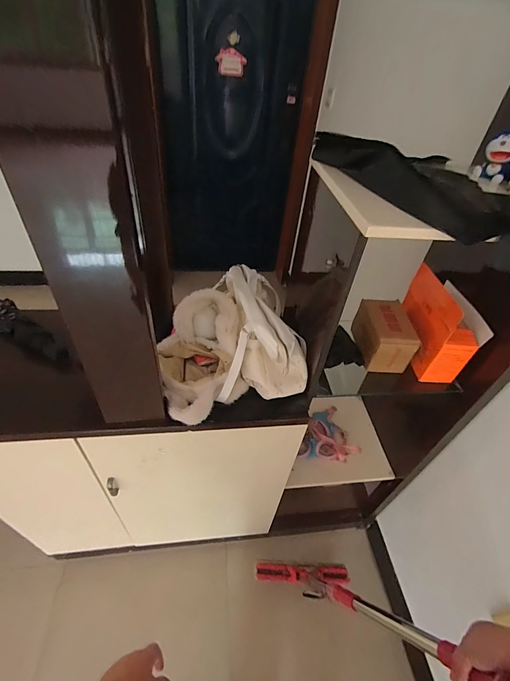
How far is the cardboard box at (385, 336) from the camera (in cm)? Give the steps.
Edges: (385, 300), (385, 373)
Physical size: about 18.8 cm
Size in pixels = 373 - 300 = 73 px
Focal length: about 330 px
Depth = focal length * physical size / size in pixels = 330 * 18.8 / 73 = 85.0 cm
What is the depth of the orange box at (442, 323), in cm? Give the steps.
Edges: (417, 271), (491, 337)
Physical size: about 25.4 cm
Size in pixels = sqrt((491 - 417)^2 + (337 - 271)^2) = 99 px
Depth = focal length * physical size / size in pixels = 330 * 25.4 / 99 = 84.7 cm
